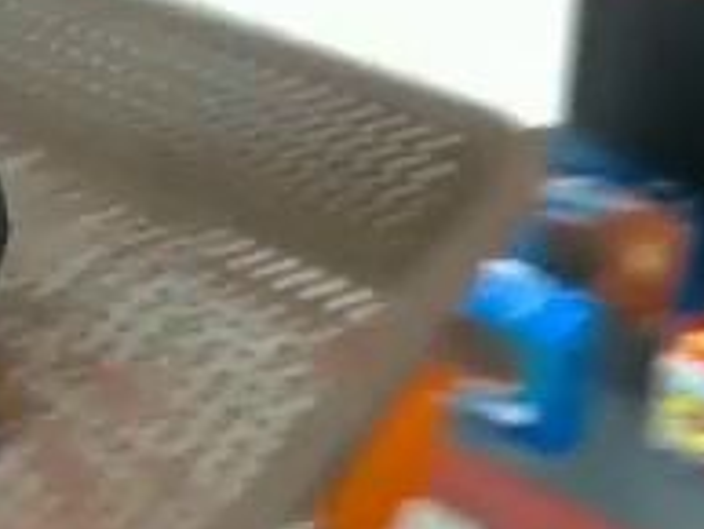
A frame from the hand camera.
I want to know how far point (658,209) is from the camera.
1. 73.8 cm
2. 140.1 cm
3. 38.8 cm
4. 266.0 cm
1
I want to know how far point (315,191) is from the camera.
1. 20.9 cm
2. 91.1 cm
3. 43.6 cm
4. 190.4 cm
3
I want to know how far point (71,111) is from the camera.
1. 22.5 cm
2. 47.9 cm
2
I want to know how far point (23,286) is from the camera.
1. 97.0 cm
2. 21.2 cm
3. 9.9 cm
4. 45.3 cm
4
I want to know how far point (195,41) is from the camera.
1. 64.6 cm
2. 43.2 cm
2
